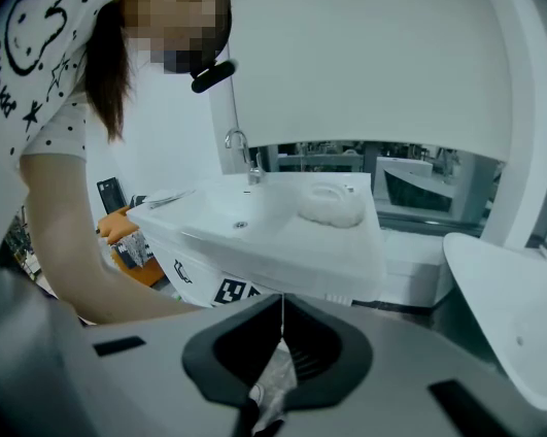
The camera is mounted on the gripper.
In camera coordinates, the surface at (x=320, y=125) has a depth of 67 centimetres.
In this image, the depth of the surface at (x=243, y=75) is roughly 70 centimetres.
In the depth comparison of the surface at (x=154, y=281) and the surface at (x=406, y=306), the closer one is the surface at (x=406, y=306).
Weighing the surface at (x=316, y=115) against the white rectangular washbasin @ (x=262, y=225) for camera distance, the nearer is the white rectangular washbasin @ (x=262, y=225).
